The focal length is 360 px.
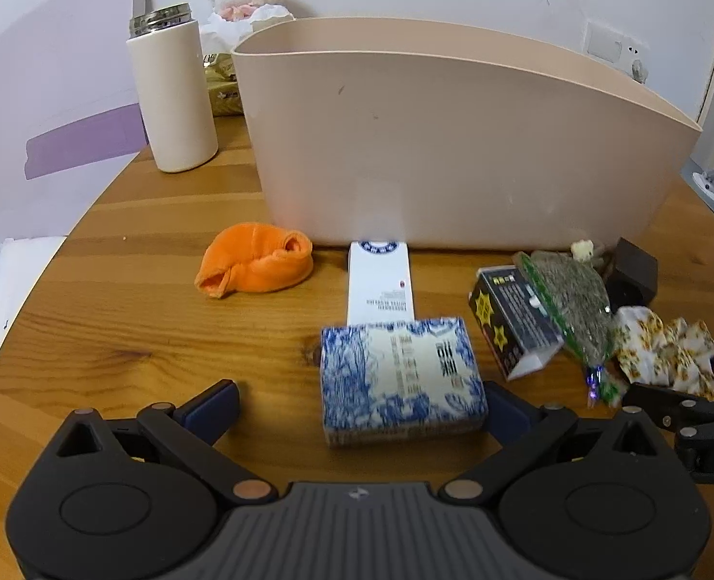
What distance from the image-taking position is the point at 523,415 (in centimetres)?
10.0

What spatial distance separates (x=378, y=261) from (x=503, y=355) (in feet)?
0.262

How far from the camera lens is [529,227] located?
190 millimetres

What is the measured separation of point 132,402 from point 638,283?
0.916 feet

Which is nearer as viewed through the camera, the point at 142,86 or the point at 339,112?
the point at 339,112

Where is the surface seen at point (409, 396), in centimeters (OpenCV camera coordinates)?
(2.0, 4.0, 13.1)

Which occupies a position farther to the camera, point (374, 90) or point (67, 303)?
point (67, 303)

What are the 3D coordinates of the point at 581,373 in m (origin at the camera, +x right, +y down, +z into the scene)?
(0.117, 0.043, 0.158)

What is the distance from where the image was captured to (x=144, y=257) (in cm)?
21.6

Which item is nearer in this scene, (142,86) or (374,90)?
(374,90)

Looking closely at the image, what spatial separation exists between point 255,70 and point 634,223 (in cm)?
24.0

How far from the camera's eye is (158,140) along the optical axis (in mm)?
268

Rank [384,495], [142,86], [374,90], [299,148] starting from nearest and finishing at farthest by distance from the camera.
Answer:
[384,495] → [374,90] → [299,148] → [142,86]

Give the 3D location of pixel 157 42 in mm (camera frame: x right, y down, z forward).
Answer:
(-155, -194, 198)

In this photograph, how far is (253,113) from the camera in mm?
148

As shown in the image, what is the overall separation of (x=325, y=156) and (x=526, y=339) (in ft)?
0.401

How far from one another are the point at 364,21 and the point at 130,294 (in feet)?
0.946

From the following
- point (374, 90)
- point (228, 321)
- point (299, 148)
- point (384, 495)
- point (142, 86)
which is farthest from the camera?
point (142, 86)

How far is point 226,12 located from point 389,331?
509 millimetres

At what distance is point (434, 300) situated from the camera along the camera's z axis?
0.191 m

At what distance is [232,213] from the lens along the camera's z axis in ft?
0.803

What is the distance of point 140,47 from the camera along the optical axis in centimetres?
19.7

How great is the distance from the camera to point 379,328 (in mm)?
150
